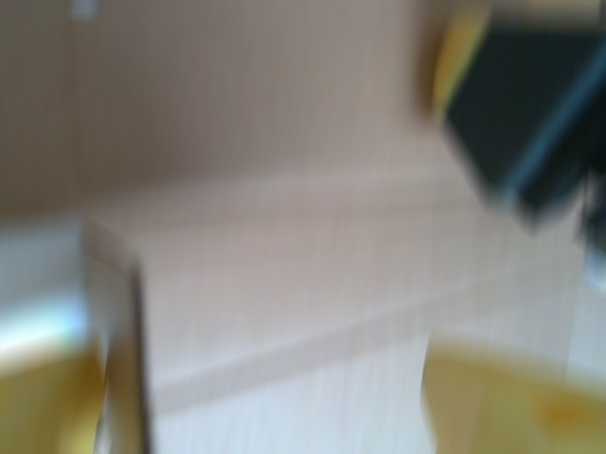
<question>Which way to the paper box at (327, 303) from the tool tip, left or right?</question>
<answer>Right</answer>
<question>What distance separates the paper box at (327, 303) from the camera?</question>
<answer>Approx. 0.161 metres</answer>
